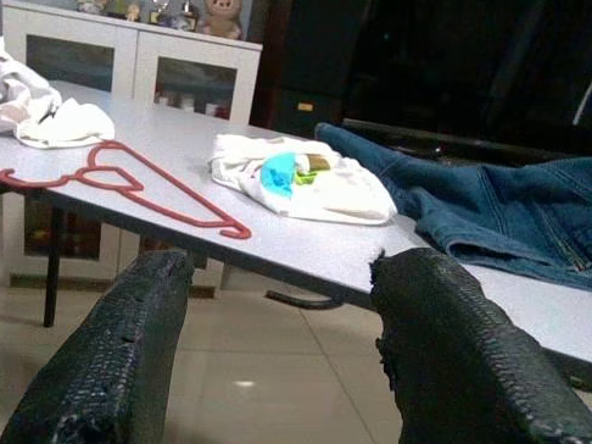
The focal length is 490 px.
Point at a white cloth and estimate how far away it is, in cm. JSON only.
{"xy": [346, 193], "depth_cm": 58.2}
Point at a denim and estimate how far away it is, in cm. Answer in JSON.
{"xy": [552, 221], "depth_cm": 58.6}
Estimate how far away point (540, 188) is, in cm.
59.5
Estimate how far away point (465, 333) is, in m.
0.070
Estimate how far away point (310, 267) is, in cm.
43.2
